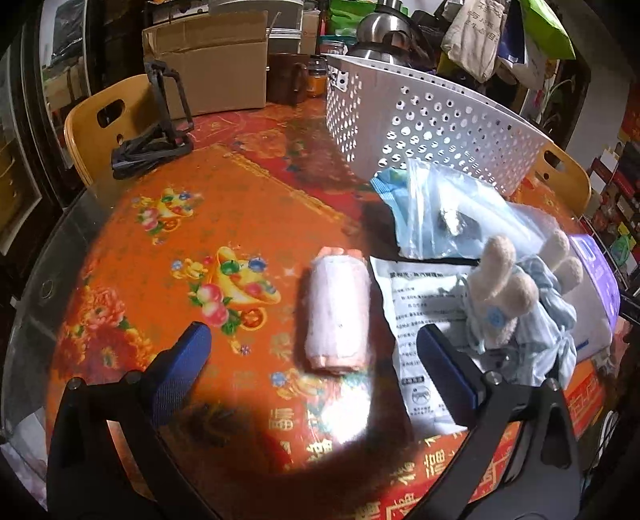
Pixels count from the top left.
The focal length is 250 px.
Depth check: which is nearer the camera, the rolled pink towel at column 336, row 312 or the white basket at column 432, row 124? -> rolled pink towel
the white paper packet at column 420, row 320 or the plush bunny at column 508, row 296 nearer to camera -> plush bunny
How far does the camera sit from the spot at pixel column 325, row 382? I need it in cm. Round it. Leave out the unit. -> 12
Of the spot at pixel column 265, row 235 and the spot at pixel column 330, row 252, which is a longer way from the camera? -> spot at pixel column 265, row 235
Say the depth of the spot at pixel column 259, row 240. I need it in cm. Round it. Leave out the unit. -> 19
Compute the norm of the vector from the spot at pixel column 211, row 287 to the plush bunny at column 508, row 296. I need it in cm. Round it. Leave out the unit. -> 17
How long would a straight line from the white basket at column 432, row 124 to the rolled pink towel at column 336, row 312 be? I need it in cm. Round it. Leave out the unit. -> 18
